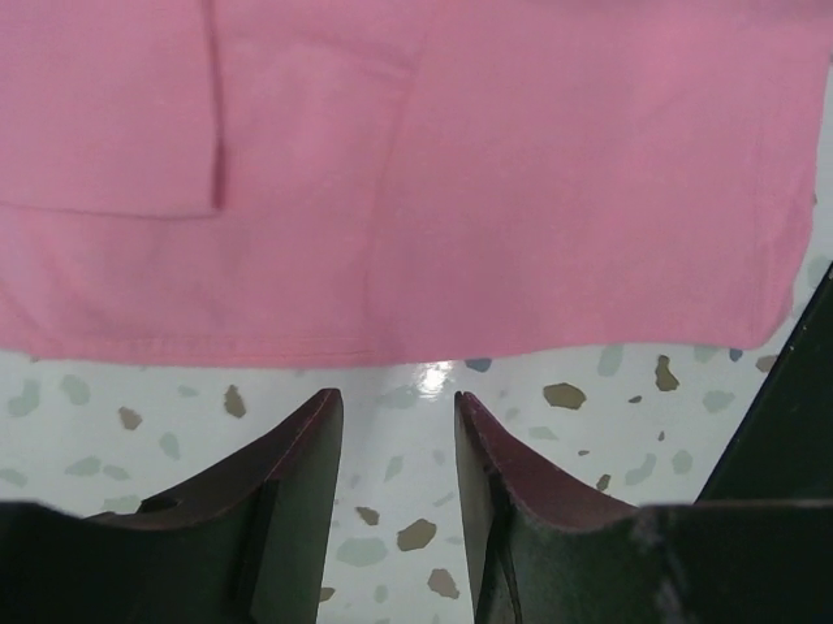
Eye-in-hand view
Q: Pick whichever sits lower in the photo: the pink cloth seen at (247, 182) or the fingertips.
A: The fingertips.
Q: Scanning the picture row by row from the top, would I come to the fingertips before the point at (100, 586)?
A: Yes.
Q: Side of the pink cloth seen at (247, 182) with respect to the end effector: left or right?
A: Left.
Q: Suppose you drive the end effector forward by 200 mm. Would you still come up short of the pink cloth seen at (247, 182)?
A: No.
